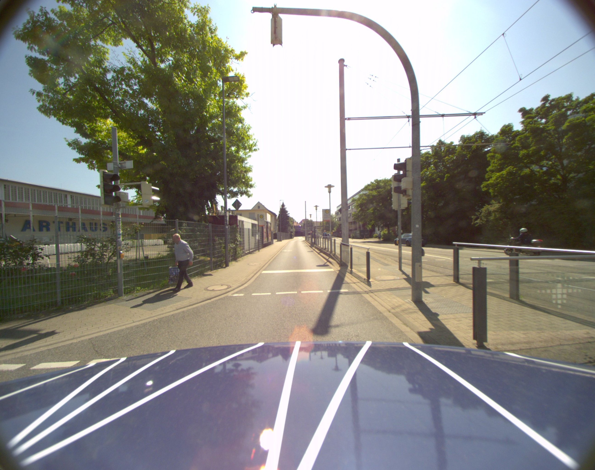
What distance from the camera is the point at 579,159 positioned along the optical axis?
11.7 meters

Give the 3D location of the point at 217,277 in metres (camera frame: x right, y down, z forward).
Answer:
(-3.27, 1.61, 8.36)

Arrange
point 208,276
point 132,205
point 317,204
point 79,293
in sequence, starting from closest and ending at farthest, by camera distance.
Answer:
point 79,293 < point 208,276 < point 317,204 < point 132,205

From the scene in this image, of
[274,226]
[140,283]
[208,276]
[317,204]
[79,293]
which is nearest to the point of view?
[79,293]

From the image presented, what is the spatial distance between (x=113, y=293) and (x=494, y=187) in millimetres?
22892

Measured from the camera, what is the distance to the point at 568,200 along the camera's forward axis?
12489 millimetres

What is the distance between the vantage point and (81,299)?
5.24 m

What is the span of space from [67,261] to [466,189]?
34.6 m

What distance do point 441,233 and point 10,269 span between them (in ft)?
102

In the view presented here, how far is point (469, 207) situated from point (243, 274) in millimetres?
27963

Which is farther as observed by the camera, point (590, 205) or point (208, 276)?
point (590, 205)

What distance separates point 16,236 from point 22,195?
187 inches

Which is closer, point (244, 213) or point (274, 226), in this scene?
point (244, 213)

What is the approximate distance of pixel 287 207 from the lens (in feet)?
231

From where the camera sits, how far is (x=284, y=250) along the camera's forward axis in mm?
22569

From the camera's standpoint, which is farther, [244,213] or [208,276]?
[244,213]

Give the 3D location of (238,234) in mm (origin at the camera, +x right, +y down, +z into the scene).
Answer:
(-3873, -177, 13496)

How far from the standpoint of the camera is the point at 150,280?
7510 millimetres

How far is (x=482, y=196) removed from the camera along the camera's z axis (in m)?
23.6

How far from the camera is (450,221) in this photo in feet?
81.1

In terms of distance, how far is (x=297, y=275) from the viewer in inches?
339

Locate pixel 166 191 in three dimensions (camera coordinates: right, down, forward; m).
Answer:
(-7.69, -2.65, 12.14)

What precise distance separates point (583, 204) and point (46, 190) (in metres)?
50.0
